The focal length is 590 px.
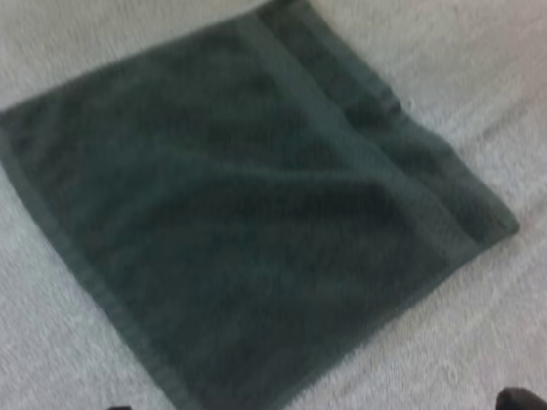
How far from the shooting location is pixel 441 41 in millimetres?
533

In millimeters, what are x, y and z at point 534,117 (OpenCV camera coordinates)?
(228, -76, 519)

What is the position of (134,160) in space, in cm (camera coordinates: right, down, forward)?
(-10.1, -3.2, 43.4)

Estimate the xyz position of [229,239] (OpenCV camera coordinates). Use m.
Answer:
(-0.031, 0.024, 0.413)

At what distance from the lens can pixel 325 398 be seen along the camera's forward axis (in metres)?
0.376

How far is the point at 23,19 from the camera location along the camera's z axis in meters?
0.486

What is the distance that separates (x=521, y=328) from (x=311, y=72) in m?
0.253

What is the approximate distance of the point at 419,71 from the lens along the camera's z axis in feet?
1.704

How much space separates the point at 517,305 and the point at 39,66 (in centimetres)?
40.3

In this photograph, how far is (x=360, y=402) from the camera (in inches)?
14.92

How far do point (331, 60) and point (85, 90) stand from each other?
0.654 ft

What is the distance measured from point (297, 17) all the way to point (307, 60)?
0.152 ft

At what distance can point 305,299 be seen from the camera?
1.300 feet

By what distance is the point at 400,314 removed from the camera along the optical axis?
40.2 cm

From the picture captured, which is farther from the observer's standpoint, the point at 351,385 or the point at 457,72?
the point at 457,72

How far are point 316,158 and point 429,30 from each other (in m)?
0.181

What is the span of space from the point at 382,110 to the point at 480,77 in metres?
0.107

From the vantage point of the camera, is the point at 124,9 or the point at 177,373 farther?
the point at 124,9

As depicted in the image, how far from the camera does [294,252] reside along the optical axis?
412 millimetres

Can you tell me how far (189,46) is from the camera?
492mm

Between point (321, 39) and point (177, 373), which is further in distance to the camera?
point (321, 39)
